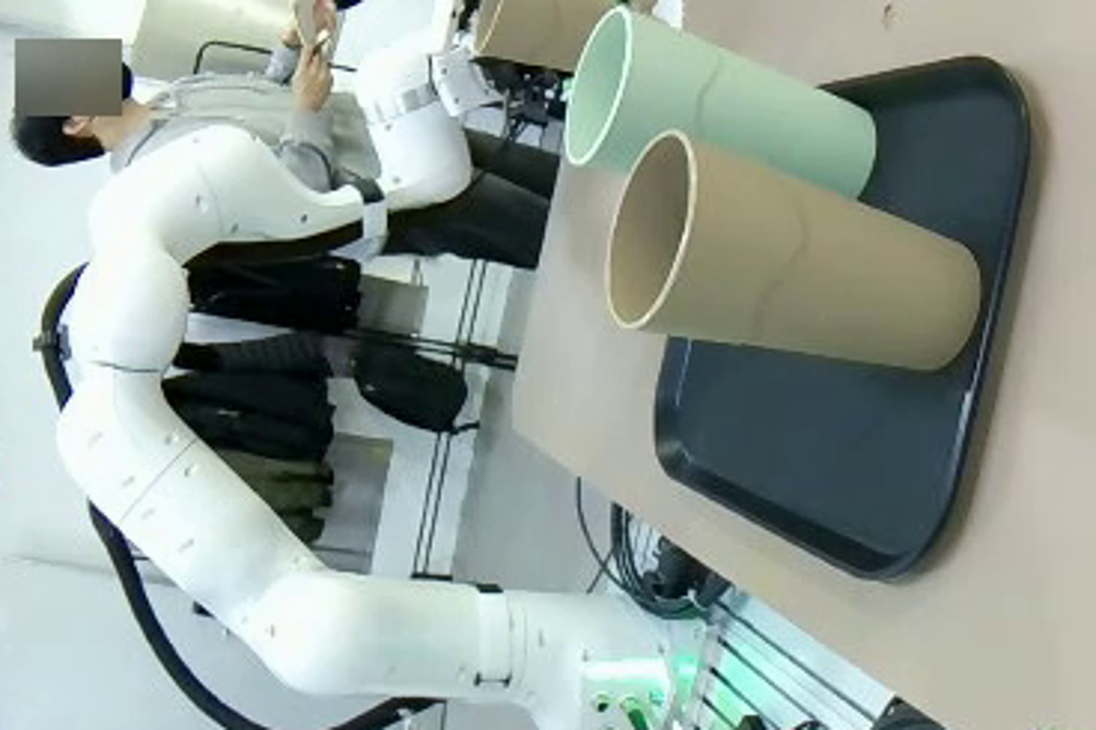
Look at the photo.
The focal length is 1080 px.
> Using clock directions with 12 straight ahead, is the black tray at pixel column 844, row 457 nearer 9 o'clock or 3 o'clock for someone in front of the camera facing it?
9 o'clock
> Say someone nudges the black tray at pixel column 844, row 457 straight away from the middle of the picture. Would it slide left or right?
right
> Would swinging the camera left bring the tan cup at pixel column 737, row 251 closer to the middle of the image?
no
